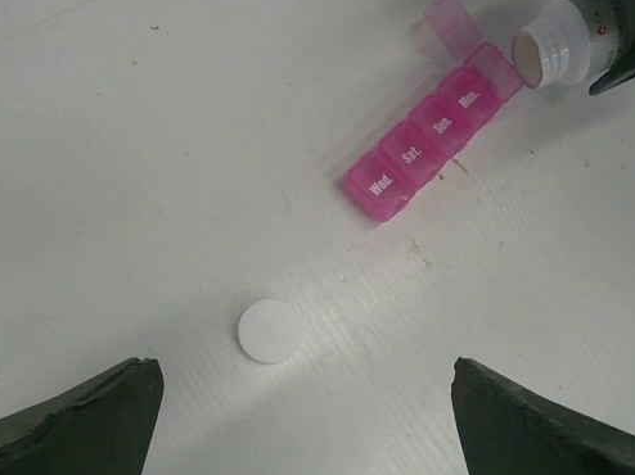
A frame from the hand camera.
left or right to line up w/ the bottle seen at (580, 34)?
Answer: right
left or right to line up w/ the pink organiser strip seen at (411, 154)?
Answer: right
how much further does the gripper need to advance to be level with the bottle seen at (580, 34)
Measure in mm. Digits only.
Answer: 219
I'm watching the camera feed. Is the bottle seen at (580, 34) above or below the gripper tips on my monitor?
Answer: above
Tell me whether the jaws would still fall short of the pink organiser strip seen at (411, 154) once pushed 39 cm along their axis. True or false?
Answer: false
